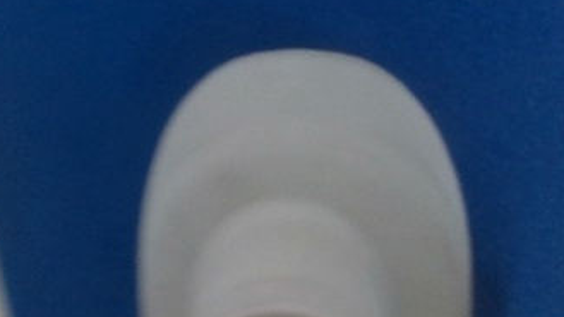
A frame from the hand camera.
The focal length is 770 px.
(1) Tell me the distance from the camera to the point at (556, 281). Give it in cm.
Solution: Roughly 13.2cm.
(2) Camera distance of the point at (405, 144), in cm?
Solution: Roughly 12.6cm.
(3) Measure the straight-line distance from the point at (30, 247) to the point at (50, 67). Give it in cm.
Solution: Roughly 3.4cm.
